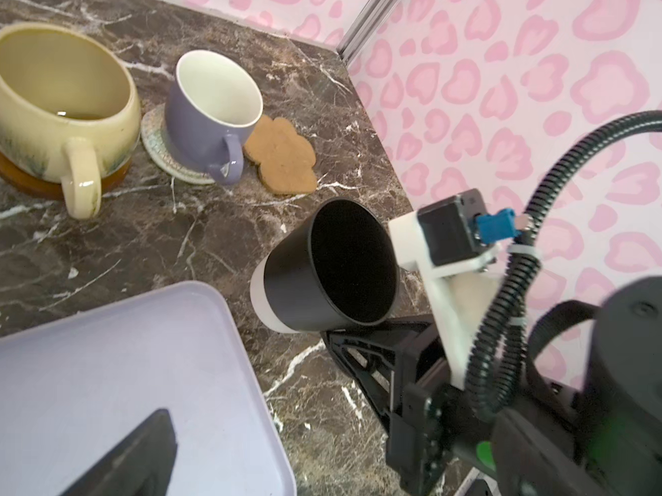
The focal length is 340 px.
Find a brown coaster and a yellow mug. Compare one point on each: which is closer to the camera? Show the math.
Brown coaster: at (274, 147), depth ≈ 46.8 cm
Yellow mug: at (57, 95), depth ≈ 29.0 cm
Depths: 29.0 < 46.8
Closer to the camera: yellow mug
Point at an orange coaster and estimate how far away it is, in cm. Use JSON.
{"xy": [43, 189], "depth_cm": 28.2}
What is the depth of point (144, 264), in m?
0.315
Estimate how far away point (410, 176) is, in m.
0.711
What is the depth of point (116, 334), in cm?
27.7
